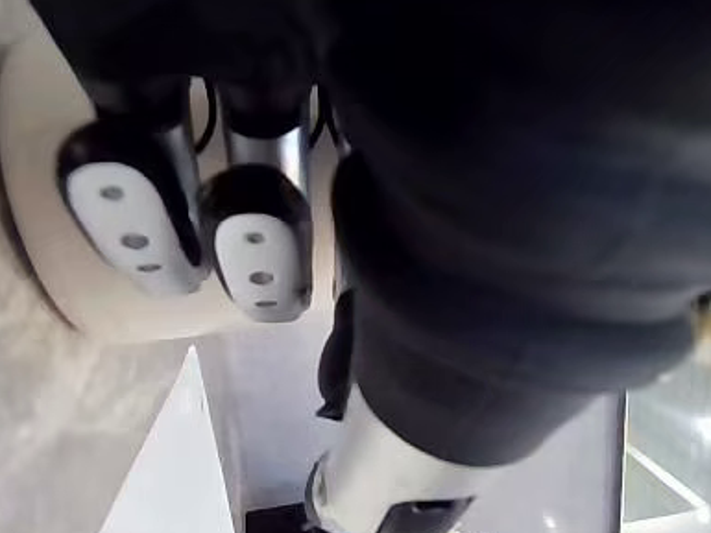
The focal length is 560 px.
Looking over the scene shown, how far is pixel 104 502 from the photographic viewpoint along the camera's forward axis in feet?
0.586

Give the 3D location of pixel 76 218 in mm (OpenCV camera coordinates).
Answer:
(-52, -8, 104)

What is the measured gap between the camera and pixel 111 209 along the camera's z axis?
0.103m

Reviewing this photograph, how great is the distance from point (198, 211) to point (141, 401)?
0.154 m

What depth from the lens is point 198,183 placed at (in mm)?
115

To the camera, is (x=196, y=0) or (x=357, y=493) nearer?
(x=196, y=0)

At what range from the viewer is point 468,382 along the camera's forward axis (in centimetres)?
6.8

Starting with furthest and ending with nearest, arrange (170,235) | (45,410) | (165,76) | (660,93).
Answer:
(45,410) > (170,235) > (165,76) > (660,93)

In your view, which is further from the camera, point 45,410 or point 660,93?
point 45,410

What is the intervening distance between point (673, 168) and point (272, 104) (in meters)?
0.066

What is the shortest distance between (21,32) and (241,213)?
92mm

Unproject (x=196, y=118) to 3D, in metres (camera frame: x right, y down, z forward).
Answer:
(-0.037, -0.033, 0.132)

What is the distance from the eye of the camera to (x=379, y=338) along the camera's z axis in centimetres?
7.2

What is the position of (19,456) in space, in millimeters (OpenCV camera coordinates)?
(-76, 43, 121)

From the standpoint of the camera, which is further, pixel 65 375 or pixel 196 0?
pixel 65 375

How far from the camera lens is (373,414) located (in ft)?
0.270

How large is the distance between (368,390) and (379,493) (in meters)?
0.025

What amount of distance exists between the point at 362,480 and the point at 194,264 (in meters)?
0.062

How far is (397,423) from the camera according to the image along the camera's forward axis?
8.0 centimetres

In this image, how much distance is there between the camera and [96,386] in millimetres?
181

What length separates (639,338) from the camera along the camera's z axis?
63mm

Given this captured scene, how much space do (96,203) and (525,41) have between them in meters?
0.081

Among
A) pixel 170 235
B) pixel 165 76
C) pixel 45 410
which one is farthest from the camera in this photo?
pixel 45 410
